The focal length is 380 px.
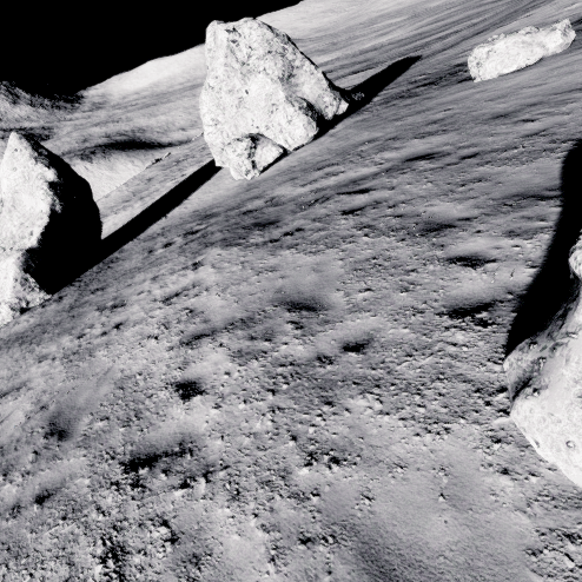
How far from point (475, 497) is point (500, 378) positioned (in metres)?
1.15

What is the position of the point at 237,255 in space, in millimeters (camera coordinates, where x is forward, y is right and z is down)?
(8104, -1116, -745)

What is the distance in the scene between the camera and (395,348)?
4150 millimetres

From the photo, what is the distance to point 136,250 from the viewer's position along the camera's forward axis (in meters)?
15.5

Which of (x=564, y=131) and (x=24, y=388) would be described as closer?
(x=564, y=131)

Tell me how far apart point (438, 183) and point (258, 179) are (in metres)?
10.5

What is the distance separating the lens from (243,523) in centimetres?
315

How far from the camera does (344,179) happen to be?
33.8 ft

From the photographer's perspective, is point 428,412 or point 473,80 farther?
point 473,80

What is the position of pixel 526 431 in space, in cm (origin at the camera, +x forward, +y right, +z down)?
(279, 183, 109)

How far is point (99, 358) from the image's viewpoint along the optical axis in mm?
7390

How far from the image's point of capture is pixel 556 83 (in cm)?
1015

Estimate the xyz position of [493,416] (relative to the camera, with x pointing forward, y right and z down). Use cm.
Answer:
(309, 173, 107)

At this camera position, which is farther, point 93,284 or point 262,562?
point 93,284

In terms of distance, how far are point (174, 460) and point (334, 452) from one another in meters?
1.85

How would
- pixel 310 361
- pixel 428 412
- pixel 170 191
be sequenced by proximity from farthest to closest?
pixel 170 191
pixel 310 361
pixel 428 412

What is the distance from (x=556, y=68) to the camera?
11272 millimetres

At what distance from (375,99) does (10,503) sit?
21.3m

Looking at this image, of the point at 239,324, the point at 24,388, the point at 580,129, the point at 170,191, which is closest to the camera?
the point at 239,324

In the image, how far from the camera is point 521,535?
2.37 meters

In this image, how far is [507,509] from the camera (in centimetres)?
251

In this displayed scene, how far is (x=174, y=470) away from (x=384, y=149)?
1009 centimetres

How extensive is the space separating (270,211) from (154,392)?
6.31 metres
